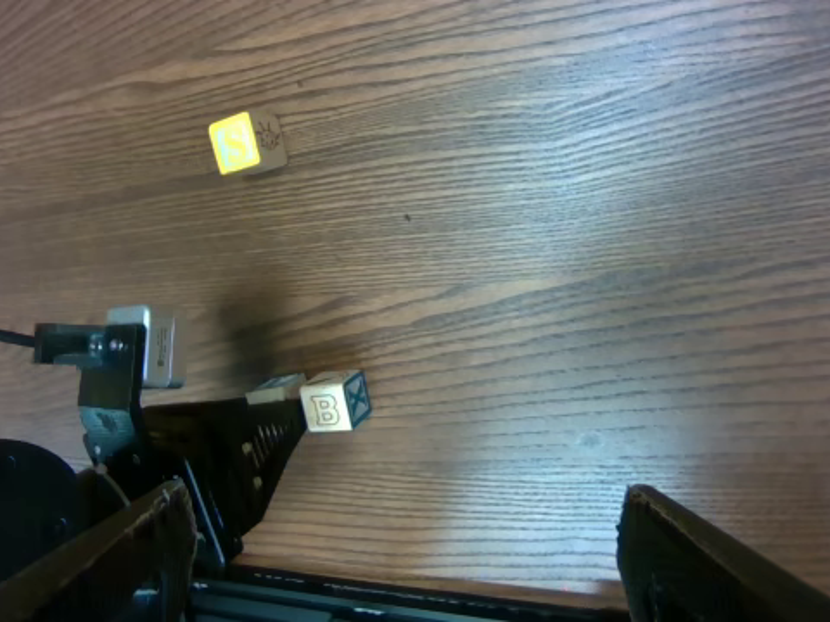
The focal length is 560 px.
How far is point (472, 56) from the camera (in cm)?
29.5
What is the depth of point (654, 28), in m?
0.263
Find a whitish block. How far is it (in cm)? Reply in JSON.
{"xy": [332, 394], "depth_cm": 33.2}
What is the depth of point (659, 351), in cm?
29.1
